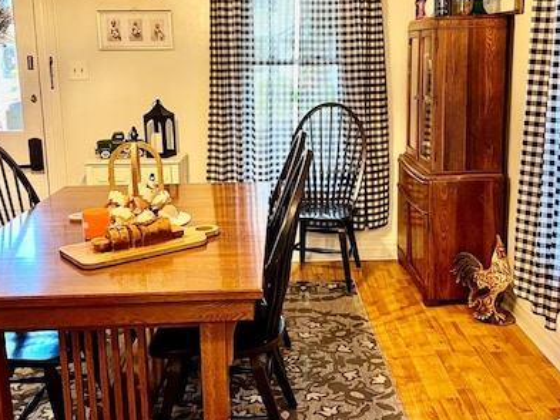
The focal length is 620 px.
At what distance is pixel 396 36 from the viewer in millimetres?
3801

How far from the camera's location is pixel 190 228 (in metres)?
2.20

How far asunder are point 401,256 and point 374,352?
3.88 ft

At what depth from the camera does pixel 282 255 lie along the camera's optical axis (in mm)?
1940

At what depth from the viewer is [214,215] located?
2.44 m

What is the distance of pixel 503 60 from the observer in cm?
306

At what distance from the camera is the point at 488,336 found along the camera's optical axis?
2.98 meters

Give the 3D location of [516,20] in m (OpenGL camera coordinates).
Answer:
(1.17, 0.93, -2.98)

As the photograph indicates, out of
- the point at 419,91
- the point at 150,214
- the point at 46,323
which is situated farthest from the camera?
the point at 419,91

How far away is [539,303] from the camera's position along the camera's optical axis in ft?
8.15

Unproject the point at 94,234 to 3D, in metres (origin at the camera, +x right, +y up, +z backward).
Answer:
(-0.62, -0.08, -2.11)

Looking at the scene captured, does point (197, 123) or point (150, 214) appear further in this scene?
point (197, 123)

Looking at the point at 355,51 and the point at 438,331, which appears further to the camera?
the point at 355,51

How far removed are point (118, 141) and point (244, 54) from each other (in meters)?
0.90

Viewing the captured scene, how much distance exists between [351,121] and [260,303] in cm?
184

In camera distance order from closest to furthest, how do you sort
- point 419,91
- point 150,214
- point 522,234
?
point 150,214 → point 522,234 → point 419,91

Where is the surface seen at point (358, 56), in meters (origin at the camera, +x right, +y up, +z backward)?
(0.48, 0.94, -3.72)

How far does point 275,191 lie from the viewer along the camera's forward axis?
308 cm

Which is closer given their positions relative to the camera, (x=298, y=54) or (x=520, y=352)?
(x=520, y=352)

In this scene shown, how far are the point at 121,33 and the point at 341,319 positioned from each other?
2160mm

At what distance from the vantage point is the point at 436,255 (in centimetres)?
324

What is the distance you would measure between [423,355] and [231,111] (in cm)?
184

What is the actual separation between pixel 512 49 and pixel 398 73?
0.91m
